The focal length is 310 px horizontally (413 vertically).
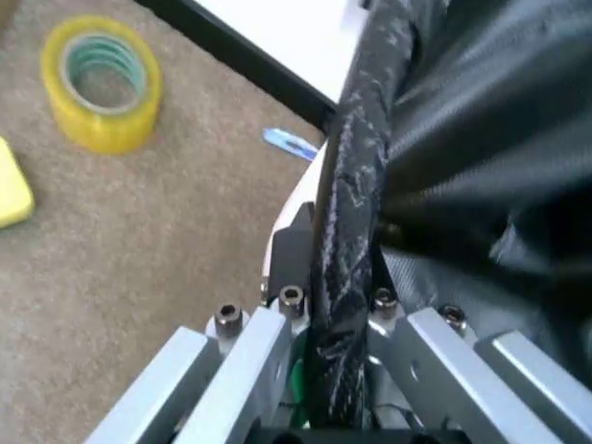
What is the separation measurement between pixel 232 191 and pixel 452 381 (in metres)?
0.401

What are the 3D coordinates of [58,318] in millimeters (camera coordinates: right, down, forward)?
(-241, 74, 309)

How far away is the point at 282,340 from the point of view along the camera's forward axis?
0.266ft

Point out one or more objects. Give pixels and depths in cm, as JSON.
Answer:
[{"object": "yellow tape roll", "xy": [102, 81], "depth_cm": 38.7}]

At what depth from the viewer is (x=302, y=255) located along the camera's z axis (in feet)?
0.358

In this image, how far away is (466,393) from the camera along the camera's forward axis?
2.51 inches

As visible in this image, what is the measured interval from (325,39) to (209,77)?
0.179 m

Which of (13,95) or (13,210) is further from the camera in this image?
(13,95)

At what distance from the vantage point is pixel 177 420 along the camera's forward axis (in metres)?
0.069

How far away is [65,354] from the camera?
0.999 ft

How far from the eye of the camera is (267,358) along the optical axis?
73 millimetres

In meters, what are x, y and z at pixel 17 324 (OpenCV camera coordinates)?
(-0.268, 0.074, 0.293)

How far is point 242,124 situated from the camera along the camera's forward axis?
0.479m

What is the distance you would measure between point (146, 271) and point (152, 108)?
0.489 feet

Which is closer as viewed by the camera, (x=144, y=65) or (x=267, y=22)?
(x=144, y=65)

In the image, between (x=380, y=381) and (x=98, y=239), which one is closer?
(x=380, y=381)

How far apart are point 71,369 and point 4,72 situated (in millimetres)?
260

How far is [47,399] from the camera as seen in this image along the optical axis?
0.289 meters
